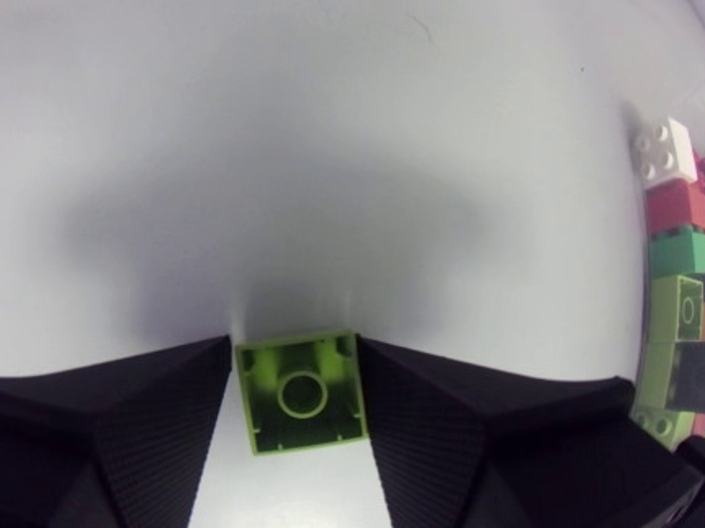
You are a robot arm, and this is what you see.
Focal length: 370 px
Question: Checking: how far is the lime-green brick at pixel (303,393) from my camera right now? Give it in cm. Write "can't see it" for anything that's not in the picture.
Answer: around 10.1 centimeters

